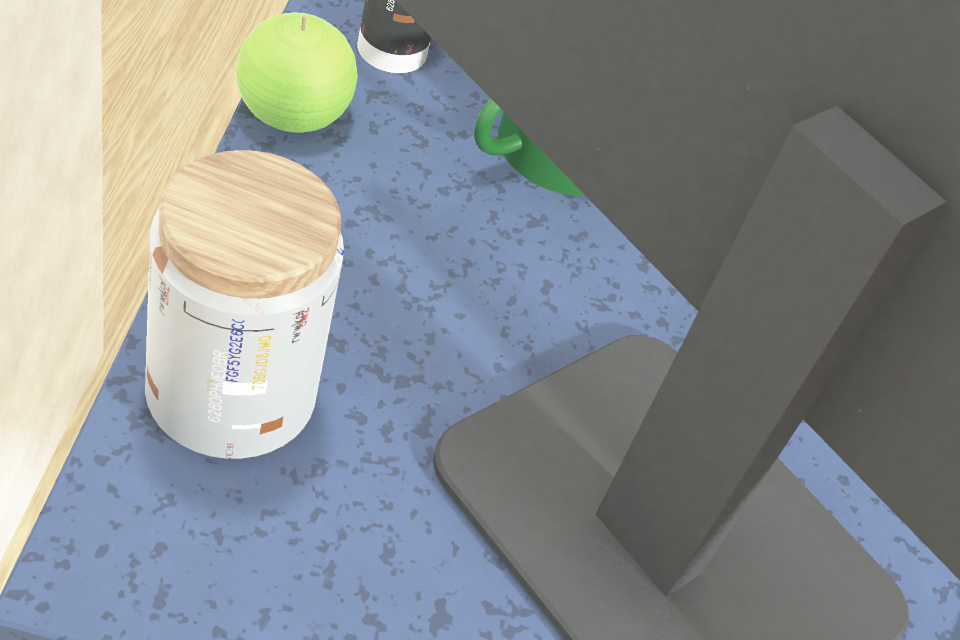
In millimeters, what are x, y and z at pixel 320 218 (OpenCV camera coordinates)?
(-71, -45, 614)

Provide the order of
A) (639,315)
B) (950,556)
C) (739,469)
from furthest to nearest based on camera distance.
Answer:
(639,315), (739,469), (950,556)

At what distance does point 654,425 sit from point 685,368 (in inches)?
1.74

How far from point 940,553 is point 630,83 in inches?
9.27

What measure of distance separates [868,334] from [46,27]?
0.83m

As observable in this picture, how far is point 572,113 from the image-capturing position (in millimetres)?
637

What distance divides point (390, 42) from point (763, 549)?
40.0 cm

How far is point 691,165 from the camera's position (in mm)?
586

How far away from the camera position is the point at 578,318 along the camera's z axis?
796mm

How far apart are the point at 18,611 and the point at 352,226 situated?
0.975 ft

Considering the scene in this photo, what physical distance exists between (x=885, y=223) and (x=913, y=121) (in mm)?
39

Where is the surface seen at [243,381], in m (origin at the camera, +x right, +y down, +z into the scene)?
(-0.109, 0.028, 0.633)

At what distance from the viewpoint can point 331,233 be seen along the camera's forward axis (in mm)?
610

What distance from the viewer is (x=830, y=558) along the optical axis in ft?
2.34

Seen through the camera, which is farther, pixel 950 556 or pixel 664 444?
pixel 664 444

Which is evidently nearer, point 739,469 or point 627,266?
point 739,469

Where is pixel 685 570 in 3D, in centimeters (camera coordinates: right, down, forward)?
(9.9, 12.1, 66.1)

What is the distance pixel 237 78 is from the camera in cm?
82.0

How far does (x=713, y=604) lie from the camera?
680mm

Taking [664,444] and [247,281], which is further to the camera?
[664,444]

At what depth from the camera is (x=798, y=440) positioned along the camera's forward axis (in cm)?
77.2

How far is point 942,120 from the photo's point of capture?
47.8 cm

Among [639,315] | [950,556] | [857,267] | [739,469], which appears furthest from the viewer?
[639,315]
